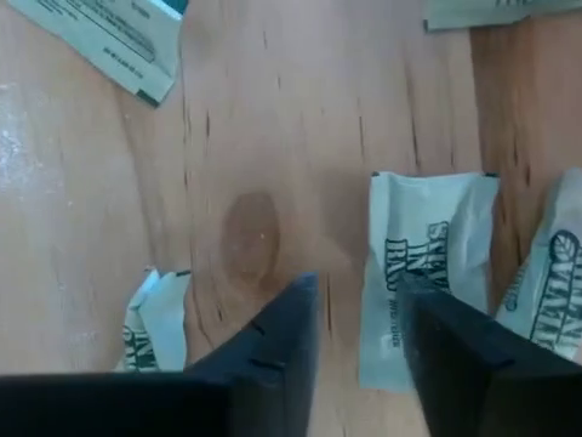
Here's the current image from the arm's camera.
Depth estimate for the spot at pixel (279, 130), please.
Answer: Maybe 0.109 m.
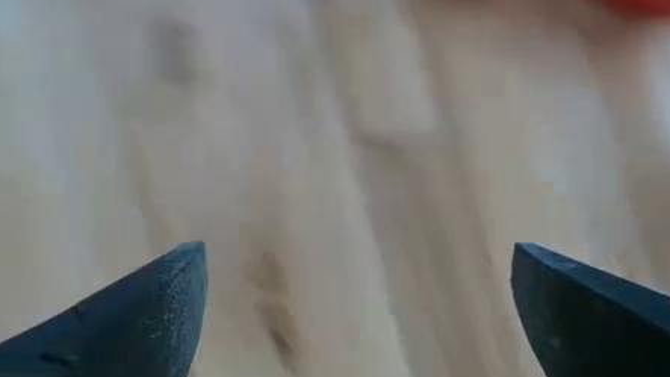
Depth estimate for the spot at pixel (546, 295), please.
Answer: Maybe 0.094 m.
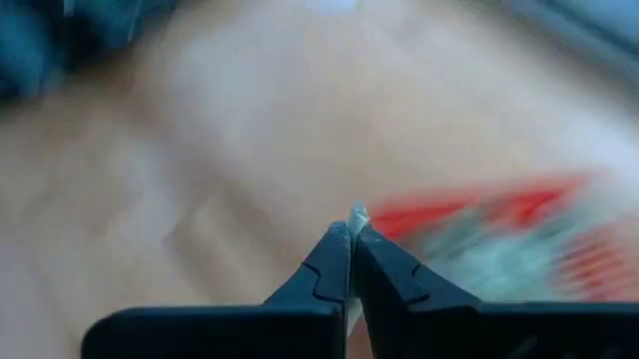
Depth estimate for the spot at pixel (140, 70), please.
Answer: Maybe 0.301 m.
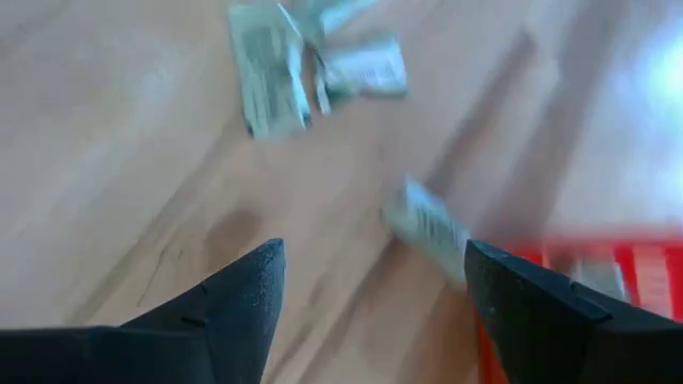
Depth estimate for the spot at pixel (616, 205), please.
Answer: Maybe 0.261 m.
